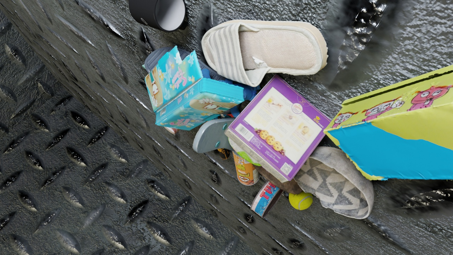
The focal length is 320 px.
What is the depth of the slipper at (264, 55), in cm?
55.7
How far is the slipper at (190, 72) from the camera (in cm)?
79.1
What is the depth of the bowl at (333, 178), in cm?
65.7
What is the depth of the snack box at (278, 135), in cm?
59.7
